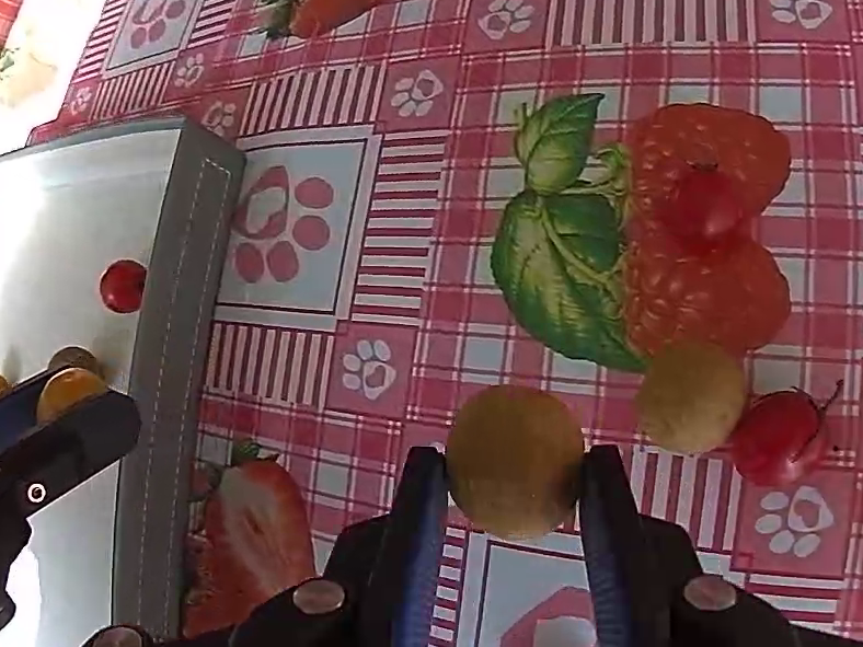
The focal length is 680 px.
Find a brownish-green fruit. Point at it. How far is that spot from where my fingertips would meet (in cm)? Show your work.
Where the fingertips would meet: at (514, 485), depth ≈ 12.9 cm
Brownish-green fruit: at (516, 459), depth ≈ 11.2 cm
Ahead = object depth - fingertip depth = 11.2 - 12.9 = -1.7 cm
Right of the fingertips ≈ 0.0 cm
Down from the fingertips ≈ -1.0 cm
Total distance = √(ahead² + right² + down²) = √((-1.7)² + 0.0² + (-1.0)²) = 2.0 cm
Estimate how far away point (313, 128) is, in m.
0.236
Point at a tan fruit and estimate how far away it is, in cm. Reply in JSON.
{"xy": [691, 399], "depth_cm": 15.1}
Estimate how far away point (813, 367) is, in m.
0.161
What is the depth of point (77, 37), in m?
0.333
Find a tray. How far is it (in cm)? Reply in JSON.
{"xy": [176, 309], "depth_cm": 21.4}
